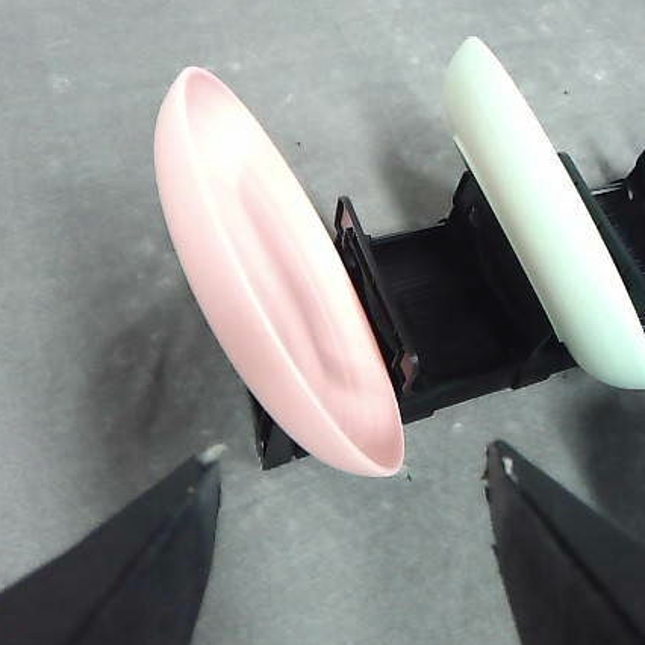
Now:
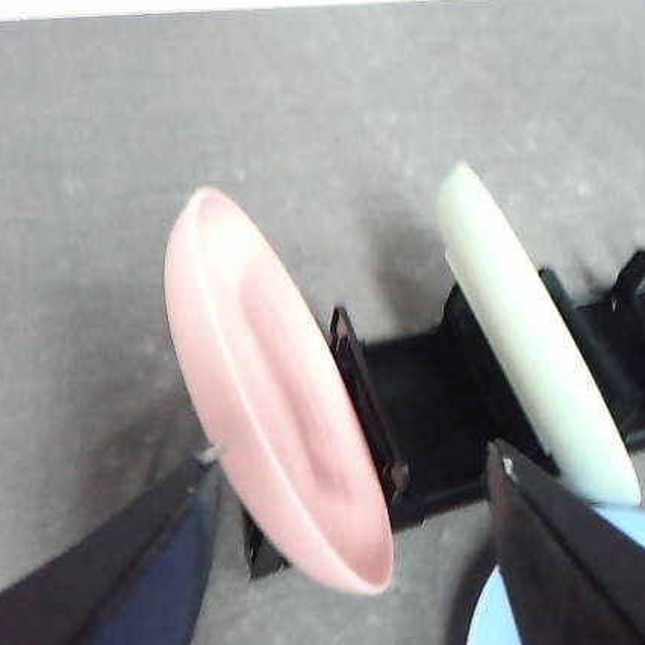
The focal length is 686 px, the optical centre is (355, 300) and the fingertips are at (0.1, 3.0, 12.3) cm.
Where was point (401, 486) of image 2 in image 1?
[411, 377]
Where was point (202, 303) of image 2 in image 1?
[197, 193]
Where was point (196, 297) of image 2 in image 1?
[190, 187]
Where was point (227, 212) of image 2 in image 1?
[218, 93]
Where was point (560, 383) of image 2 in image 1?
[580, 271]
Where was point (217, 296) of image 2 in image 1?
[214, 187]
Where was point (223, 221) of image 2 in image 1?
[214, 103]
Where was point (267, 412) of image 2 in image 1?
[273, 307]
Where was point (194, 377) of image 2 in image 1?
[195, 271]
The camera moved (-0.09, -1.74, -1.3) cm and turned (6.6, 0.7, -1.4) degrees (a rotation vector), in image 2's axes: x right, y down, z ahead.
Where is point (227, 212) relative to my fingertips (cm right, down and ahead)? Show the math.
Match in image 1: (218, 93)
Lens distortion: small
With the camera's turn undone = (218, 93) rotated by (-6.6, -0.7, 1.4) degrees = (217, 173)
Shift in y = 173 − 212 = -39 px
Pixels from centre = 173 − 300 = -127 px
Depth = (focal length × move down − pixels from centre × move ahead) / shift = (686 × (-1.74) − (-127) × (-1.3)) / (-39) = (-1193.64 − 165.1) / (-39) = -1358.74 / (-39) = 34.8 cm
Right of the camera = (x − centre x) × depth / focal length = (227 − 355) × 34.8 / 686 = -6.5 cm
Down from the camera = (y − centre y) × depth / focal length = (212 − 300) × 34.8 / 686 = -4.5 cm
Offset = (right, down, depth) − fingertips = (-6.5, -4.5, 34.8) − (0.1, 3.0, 12.3) = (-6.6, -7.5, 22.5) cm
Between the fingers? no
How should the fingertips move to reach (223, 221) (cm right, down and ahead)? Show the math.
Match in image 1: (214, 103)
Lens distortion: small
With the camera's turn undone = (214, 103) rotated by (-6.6, -0.7, 1.4) degrees = (213, 182)
Shift in y = 182 − 221 = -39 px
Pixels from centre = 182 − 300 = -118 px
Depth = (focal length × move down − pixels from centre × move ahead) / shift = (686 × (-1.74) − (-118) × (-1.3)) / (-39) = (-1193.64 − 153.4) / (-39) = -1347.04 / (-39) = 34.5 cm
Right of the camera = (x − centre x) × depth / focal length = (223 − 355) × 34.5 / 686 = -6.6 cm
Down from the camera = (y − centre y) × depth / focal length = (221 − 300) × 34.5 / 686 = -4.0 cm
Offset = (right, down, depth) − fingertips = (-6.6, -4.0, 34.5) − (0.1, 3.0, 12.3) = (-6.7, -7.0, 22.2) cm
Between the fingers? no
